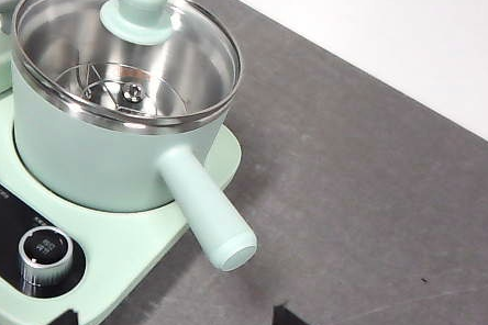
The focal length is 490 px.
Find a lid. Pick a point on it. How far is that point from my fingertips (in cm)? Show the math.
Where the fingertips would meet: at (178, 324), depth ≈ 12.3 cm
Lid: at (125, 54), depth ≈ 35.4 cm
Ahead = object depth − fingertip depth = 35.4 − 12.3 = 23.1 cm
Right of the fingertips ≈ -3.6 cm
Down from the fingertips ≈ -13.8 cm
Distance = √(ahead² + right² + down²) = √(23.1² + (-3.6)² + (-13.8)²) = 27.1 cm
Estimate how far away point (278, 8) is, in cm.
71.5
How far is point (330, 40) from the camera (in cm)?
69.8
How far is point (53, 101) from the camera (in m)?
0.30
